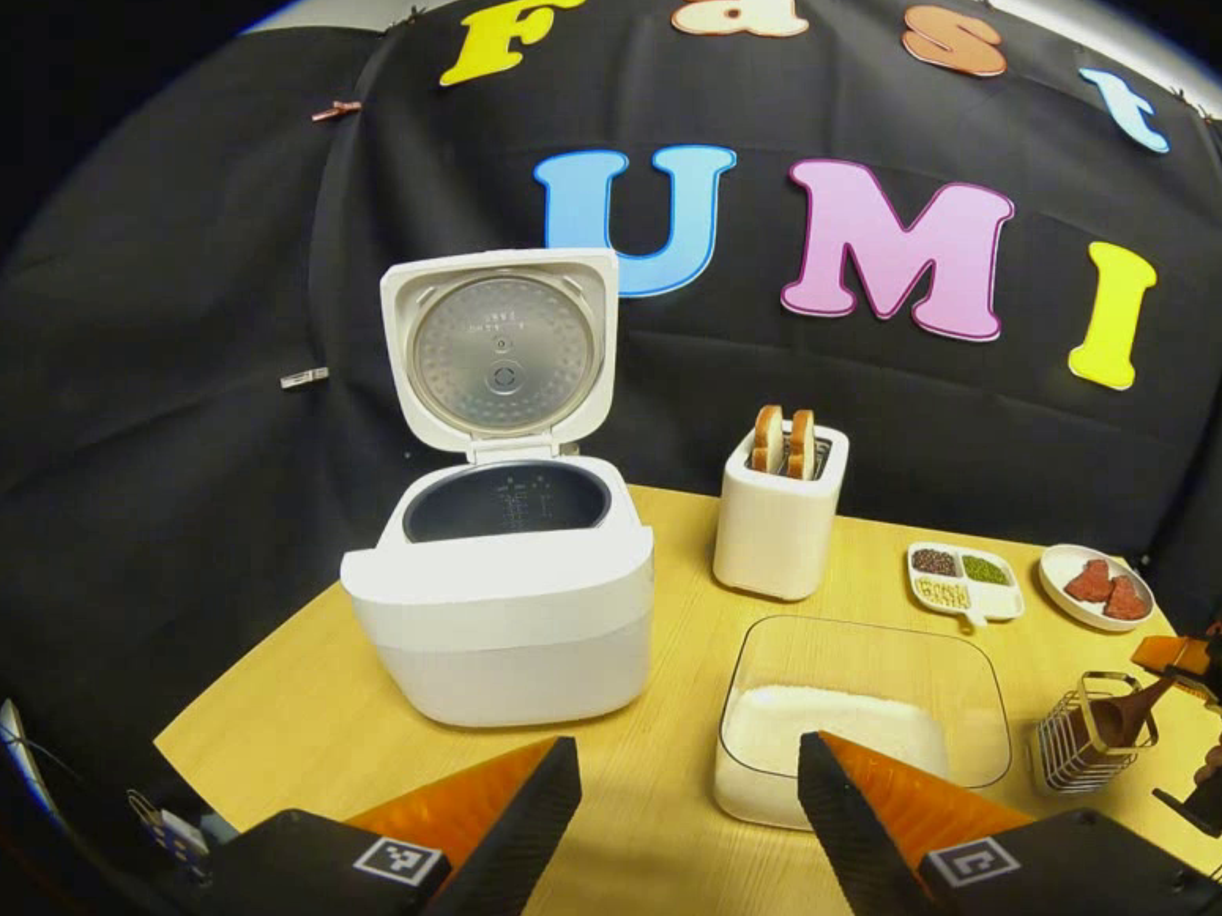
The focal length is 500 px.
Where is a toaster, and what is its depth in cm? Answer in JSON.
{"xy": [778, 527], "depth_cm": 51.6}
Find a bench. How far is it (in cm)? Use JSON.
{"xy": [650, 867], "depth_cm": 27.5}
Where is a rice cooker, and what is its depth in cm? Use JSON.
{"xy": [499, 593], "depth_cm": 28.9}
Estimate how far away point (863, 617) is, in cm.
53.7
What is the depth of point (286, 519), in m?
0.766
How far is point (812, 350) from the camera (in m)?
0.706
